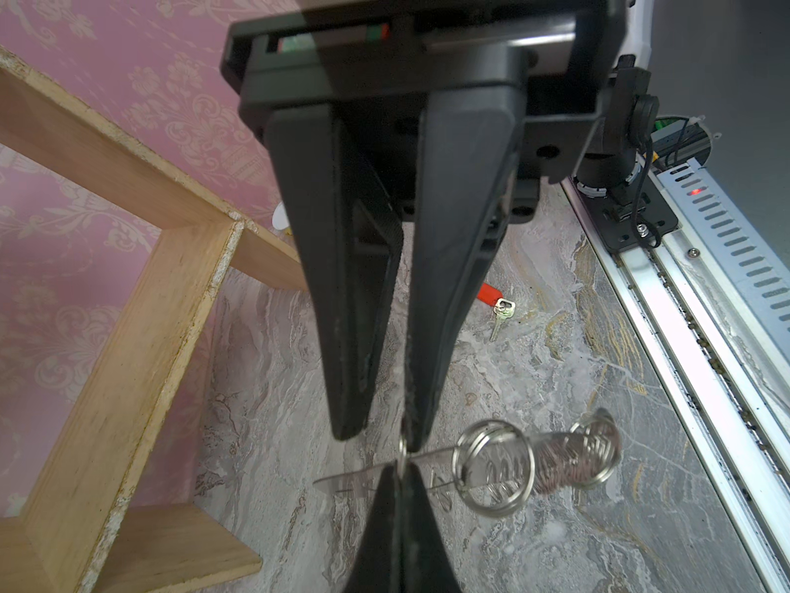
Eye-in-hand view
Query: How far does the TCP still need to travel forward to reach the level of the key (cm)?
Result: 30.5 centimeters
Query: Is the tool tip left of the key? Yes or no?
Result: yes
